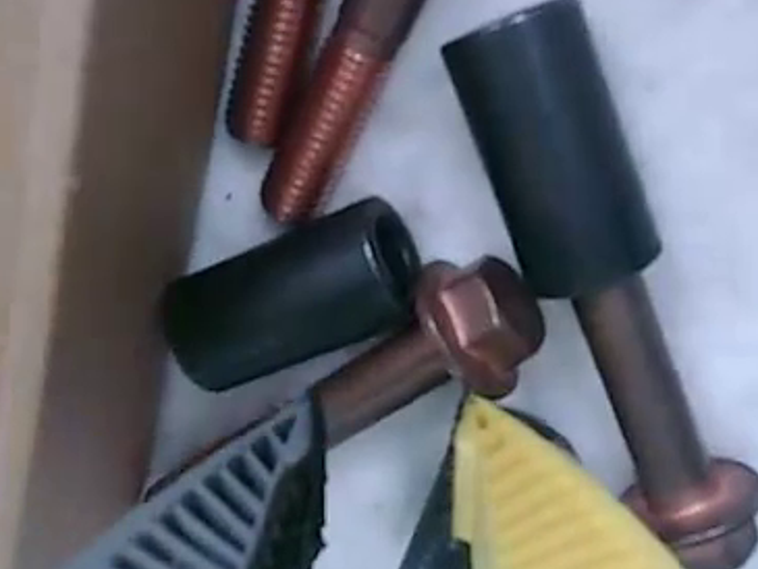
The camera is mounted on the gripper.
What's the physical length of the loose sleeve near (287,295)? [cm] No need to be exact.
Approximately 4cm.

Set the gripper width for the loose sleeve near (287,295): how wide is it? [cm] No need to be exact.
My estimate is 2cm.

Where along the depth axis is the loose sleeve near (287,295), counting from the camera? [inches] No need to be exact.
It's roughly 5in from the lens.

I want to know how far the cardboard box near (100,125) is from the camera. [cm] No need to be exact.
About 11cm.

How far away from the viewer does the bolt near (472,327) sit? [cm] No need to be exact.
Somewhere near 13cm.

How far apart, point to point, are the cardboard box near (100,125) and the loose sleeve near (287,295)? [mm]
About 38mm apart.

